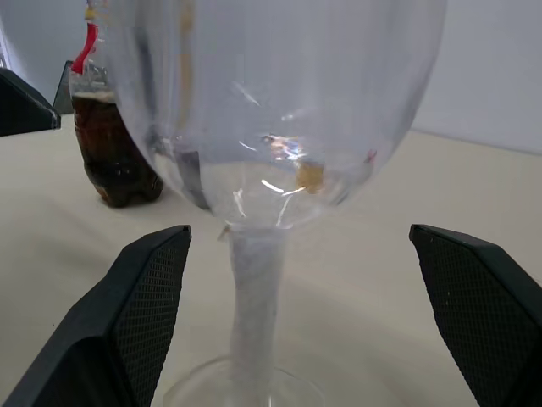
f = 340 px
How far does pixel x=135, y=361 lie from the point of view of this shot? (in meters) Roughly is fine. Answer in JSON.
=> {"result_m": 0.06}
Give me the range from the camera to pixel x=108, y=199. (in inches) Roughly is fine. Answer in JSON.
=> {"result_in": 13}
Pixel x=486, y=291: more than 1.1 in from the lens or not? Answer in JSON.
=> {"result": true}
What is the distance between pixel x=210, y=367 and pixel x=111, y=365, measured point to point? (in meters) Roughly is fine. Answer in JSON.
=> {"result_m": 0.12}
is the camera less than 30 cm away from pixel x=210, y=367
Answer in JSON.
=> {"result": true}
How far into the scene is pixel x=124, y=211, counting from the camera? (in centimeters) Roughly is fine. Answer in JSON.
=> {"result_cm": 34}
